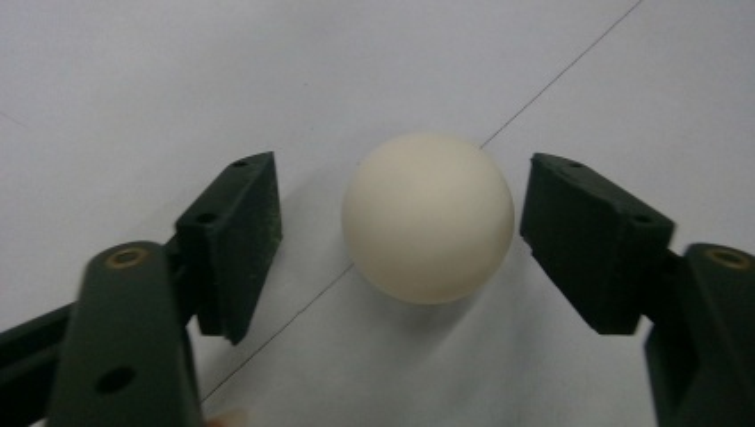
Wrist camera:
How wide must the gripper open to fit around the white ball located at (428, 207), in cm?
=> 3.7 cm
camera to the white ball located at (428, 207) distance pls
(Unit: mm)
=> 75 mm
